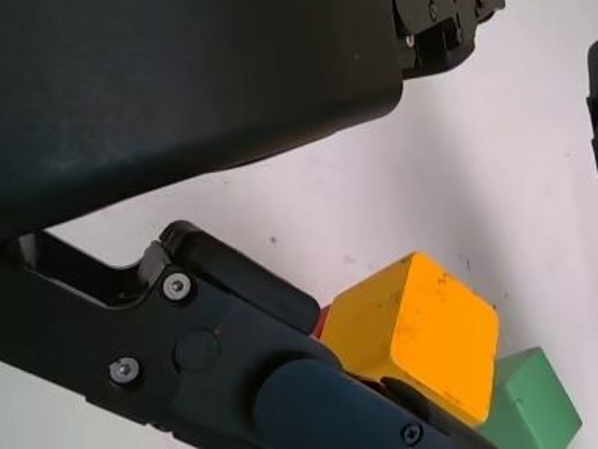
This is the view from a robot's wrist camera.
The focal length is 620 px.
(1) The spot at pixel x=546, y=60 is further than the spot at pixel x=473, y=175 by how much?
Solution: 0.153 meters
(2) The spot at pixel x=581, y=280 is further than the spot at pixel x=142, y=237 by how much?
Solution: 0.191 meters
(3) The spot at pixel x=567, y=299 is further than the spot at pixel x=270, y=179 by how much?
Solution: 0.116 meters
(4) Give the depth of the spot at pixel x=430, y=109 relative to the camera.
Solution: 0.426 meters
